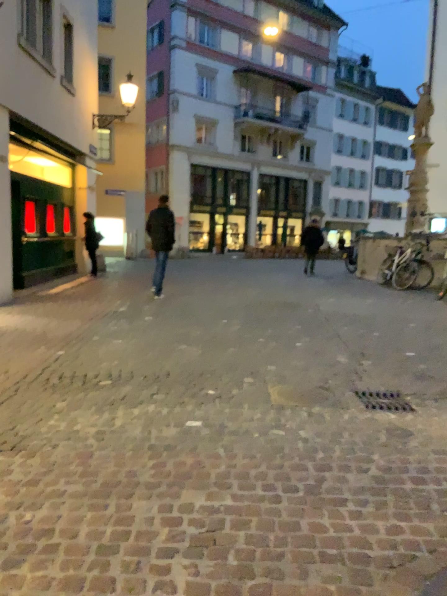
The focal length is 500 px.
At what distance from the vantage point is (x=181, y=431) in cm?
316

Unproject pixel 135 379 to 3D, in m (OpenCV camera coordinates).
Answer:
(-0.74, 0.75, 4.21)

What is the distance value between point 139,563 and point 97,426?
1.41 m

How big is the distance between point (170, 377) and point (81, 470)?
170cm

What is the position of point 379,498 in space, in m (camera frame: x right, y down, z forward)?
(0.75, 0.99, 2.37)

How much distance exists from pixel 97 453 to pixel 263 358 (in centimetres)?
237

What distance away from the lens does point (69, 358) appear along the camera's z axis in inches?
190

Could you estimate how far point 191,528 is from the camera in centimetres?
213

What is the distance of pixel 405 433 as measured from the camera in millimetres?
3154

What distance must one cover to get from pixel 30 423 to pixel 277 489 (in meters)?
1.75

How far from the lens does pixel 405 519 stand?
7.23ft

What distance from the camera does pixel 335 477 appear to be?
8.44 feet

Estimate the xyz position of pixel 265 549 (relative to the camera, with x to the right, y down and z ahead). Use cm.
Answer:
(17, 104, 199)

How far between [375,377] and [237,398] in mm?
1362

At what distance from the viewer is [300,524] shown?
216 cm

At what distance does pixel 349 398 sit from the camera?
3832 millimetres

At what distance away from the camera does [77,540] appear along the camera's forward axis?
2.06m
